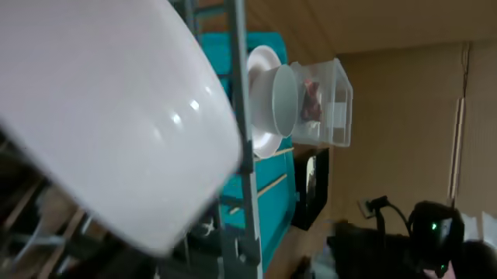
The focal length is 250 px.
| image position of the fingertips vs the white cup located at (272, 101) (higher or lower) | Lower. |
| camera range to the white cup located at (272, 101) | 37 cm. |
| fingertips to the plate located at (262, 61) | Right by 2 cm, up by 1 cm, forward by 36 cm. |
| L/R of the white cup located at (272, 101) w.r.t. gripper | Right. |
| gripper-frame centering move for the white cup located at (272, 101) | Right by 3 cm, down by 4 cm. |
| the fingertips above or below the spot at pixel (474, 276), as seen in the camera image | Above. |
